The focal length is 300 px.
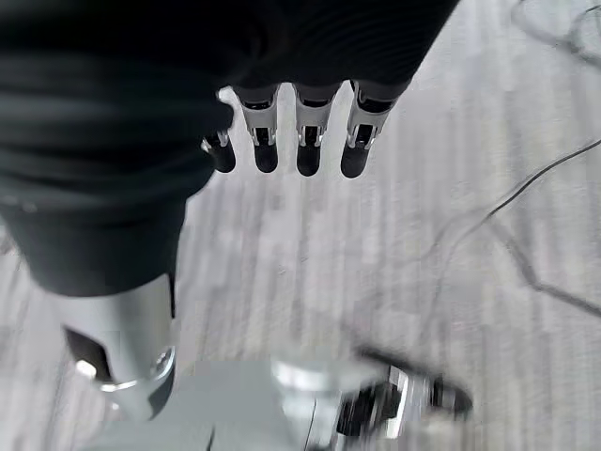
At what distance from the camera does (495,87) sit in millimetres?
678

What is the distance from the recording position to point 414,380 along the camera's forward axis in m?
0.574

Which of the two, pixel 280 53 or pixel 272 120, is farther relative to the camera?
pixel 272 120

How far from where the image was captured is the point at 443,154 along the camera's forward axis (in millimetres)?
663

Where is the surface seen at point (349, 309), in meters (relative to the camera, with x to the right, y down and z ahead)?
(0.134, 0.145, 0.620)

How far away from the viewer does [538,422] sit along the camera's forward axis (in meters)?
0.532

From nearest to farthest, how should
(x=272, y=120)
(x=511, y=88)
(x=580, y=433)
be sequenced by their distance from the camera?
(x=272, y=120), (x=580, y=433), (x=511, y=88)

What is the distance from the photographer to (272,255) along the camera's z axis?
67.1cm

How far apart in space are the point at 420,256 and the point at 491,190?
0.691 ft

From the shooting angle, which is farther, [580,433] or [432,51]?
[432,51]

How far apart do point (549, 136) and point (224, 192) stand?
0.738 meters

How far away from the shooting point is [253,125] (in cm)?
16.1

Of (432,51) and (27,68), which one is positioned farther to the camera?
(432,51)

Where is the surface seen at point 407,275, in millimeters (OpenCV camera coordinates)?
(254, 74, 618)

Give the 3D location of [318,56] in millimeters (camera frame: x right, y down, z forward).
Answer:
(8, -46, 74)

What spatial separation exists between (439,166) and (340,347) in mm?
449

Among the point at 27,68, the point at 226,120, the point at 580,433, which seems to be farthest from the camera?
the point at 580,433

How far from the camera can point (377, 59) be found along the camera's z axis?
7.8 centimetres

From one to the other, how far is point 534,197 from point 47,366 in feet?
3.679

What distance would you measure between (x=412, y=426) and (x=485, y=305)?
0.271 m

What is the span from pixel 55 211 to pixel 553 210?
0.812 metres

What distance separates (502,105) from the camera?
667 millimetres

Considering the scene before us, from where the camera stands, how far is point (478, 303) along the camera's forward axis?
58.8 centimetres
